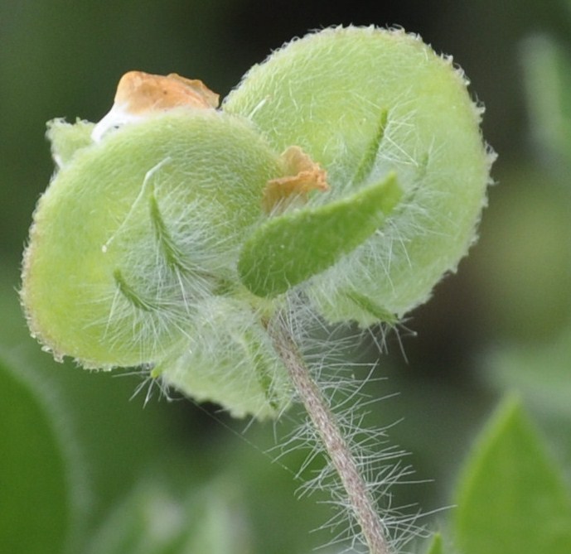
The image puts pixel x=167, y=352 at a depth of 7.9 centimeters.
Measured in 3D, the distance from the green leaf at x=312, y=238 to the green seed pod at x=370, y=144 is 0.6 centimeters.
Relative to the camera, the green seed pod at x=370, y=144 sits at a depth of 7.7 centimeters.
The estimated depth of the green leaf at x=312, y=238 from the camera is 7.3 centimeters.
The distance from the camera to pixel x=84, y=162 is 7.4 centimeters.
